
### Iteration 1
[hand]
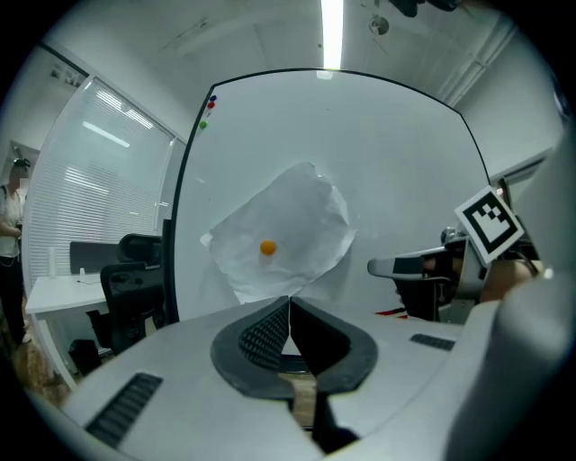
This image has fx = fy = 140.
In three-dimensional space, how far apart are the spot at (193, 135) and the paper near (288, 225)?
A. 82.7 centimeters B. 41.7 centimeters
B. 41.7 centimeters
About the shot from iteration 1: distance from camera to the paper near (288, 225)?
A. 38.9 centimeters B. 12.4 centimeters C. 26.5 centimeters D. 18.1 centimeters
C. 26.5 centimeters
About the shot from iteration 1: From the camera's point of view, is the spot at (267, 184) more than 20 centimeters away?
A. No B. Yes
B. Yes

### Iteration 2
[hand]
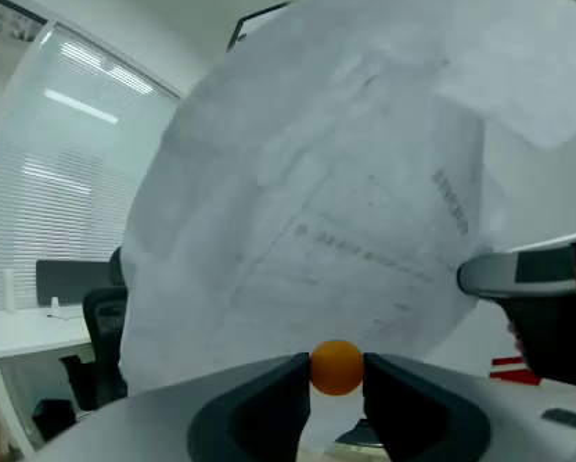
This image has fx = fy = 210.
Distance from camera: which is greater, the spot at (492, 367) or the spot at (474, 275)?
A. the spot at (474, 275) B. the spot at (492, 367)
B. the spot at (492, 367)
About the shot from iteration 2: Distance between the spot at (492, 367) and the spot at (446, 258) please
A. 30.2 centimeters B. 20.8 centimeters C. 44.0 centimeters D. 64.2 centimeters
B. 20.8 centimeters
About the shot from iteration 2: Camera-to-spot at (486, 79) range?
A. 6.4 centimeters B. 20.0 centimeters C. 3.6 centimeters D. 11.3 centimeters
B. 20.0 centimeters
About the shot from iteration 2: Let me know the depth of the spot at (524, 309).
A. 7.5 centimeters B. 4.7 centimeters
A. 7.5 centimeters
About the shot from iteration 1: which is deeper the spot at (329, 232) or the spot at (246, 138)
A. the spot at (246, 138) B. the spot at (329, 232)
A. the spot at (246, 138)
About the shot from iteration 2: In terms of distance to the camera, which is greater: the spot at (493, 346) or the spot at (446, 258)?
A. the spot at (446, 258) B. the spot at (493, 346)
B. the spot at (493, 346)
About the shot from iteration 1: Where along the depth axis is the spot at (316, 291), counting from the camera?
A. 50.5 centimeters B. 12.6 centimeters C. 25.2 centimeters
C. 25.2 centimeters
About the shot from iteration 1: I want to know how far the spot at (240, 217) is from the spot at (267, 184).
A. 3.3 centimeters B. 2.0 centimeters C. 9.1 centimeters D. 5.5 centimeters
C. 9.1 centimeters
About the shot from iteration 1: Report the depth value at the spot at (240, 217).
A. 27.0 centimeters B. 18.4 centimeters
A. 27.0 centimeters
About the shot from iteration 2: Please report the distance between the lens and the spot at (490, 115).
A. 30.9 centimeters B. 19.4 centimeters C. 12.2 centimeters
B. 19.4 centimeters
